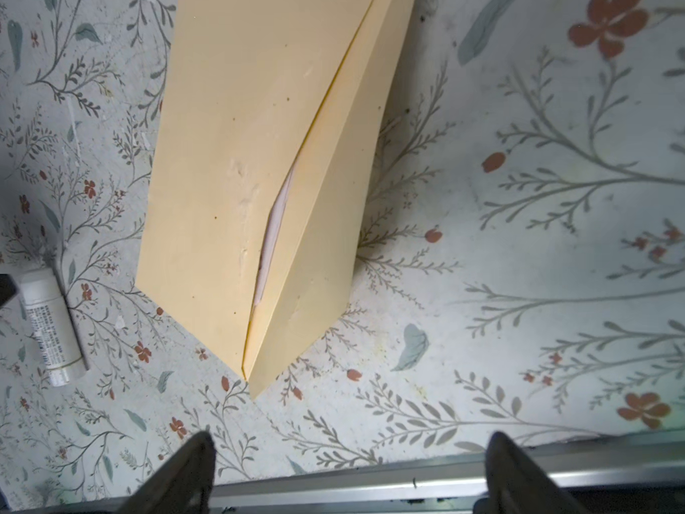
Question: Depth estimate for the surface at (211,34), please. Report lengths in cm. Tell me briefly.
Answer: Roughly 15.0 cm.

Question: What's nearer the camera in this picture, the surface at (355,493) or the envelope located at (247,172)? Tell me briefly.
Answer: That would be the envelope located at (247,172).

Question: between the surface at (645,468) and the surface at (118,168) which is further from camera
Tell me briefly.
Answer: the surface at (118,168)

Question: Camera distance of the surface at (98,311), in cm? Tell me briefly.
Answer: About 29.2 cm.

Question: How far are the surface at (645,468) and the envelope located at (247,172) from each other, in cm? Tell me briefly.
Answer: 19.0 cm or so.

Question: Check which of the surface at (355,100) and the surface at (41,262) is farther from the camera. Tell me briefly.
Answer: The surface at (41,262) is farther.

